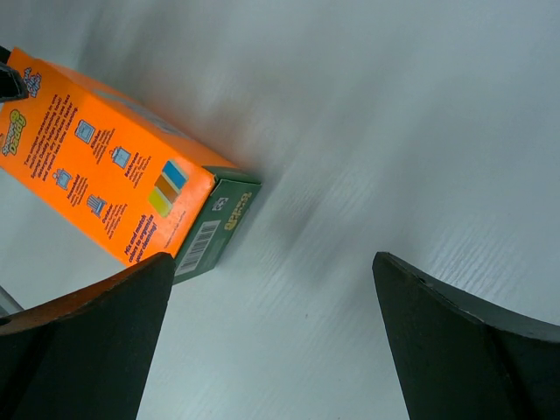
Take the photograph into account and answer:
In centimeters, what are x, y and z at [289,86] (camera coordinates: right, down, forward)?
(0.6, -8.2, 22.1)

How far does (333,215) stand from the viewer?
21.6 centimetres

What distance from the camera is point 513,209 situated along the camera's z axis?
187 millimetres

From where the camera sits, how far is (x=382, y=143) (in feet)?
0.674

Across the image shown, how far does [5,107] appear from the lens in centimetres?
20.6

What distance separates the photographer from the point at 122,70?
10.15 inches

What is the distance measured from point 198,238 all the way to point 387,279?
101mm

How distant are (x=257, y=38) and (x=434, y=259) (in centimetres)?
17.9

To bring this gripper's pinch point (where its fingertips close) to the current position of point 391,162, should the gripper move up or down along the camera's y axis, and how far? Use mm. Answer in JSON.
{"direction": "up", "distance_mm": 50}

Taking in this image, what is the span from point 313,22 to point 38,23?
233mm

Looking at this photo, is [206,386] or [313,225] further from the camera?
[206,386]

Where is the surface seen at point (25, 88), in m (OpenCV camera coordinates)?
(-0.150, -0.073, 0.199)

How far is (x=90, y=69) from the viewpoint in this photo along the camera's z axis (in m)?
0.267

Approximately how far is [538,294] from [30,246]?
37.6 cm

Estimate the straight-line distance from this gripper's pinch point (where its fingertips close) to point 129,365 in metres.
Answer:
0.066

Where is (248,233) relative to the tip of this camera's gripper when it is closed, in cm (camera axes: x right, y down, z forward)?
(-1.7, -0.6, 8.5)

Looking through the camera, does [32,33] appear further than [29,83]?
Yes

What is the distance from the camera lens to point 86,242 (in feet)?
0.908

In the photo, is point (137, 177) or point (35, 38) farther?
point (35, 38)

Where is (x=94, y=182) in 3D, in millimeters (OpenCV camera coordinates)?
(-101, -17, 187)

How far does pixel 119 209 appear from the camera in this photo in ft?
0.598

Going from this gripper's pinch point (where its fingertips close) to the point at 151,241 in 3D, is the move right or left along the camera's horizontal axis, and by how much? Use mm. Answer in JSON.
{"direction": "left", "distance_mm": 62}

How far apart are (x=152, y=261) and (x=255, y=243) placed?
106 mm

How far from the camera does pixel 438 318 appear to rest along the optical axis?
0.293 ft

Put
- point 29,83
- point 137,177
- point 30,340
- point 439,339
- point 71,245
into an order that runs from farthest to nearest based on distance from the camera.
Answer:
point 71,245 > point 29,83 > point 137,177 > point 439,339 > point 30,340

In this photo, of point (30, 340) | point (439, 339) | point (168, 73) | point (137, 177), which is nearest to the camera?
point (30, 340)

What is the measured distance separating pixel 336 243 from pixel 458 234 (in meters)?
0.071
